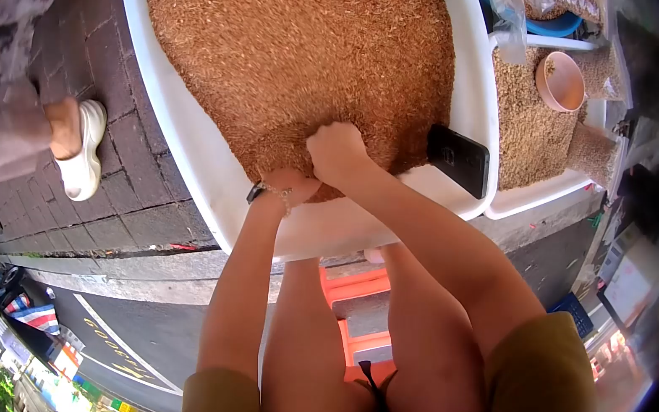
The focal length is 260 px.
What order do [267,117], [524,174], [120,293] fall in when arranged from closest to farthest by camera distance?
[267,117], [524,174], [120,293]

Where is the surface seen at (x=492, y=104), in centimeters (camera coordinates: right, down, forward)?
(20.4, -11.8, 25.4)

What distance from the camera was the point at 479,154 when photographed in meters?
0.29

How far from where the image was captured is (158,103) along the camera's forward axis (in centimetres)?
24.5

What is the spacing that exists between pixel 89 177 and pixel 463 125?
2.407ft

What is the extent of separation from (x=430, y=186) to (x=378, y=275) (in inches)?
14.92

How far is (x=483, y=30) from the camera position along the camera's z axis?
0.671 ft

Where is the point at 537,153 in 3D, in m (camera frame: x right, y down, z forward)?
(0.429, -0.092, 0.392)

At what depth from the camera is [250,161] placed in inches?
16.45

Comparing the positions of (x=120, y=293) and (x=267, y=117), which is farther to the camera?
(x=120, y=293)

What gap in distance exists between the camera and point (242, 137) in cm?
38.5

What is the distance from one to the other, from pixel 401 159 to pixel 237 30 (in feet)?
1.12

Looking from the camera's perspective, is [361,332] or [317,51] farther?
[361,332]

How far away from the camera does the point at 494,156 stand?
286 mm

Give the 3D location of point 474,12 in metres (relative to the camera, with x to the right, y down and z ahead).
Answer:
(0.169, -0.208, 0.194)

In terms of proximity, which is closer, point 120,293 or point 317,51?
point 317,51

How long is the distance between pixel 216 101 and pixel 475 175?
0.38 m

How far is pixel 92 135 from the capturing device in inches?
14.13

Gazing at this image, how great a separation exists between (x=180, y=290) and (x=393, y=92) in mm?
1025

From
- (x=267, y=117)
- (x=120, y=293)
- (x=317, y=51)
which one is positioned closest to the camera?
(x=317, y=51)

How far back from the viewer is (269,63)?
0.925ft

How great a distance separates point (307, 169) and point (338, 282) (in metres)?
0.45

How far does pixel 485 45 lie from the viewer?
21.5 centimetres
